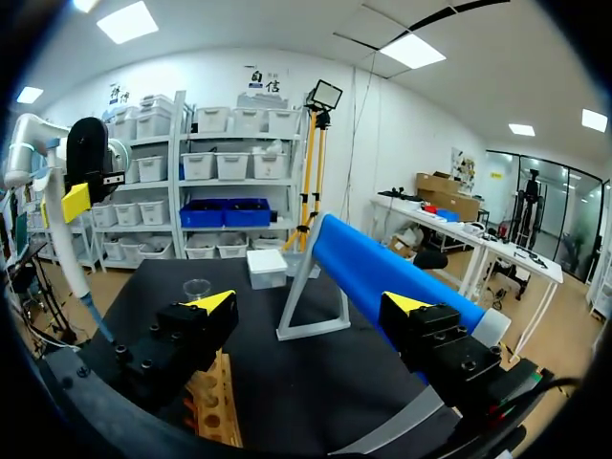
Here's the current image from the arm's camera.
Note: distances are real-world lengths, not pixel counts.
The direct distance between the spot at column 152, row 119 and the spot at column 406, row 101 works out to 3.4 meters.
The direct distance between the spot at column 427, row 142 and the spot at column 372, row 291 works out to 3.7 meters.
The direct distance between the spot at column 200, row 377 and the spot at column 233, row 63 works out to 2.7 meters.
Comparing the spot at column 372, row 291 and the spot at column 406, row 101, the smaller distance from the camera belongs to the spot at column 372, row 291.
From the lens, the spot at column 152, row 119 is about 1.2 meters away.
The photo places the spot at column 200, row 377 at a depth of 0.2 meters.
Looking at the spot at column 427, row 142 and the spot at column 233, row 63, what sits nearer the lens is the spot at column 233, row 63.
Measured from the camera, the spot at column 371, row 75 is 2.2 meters away.
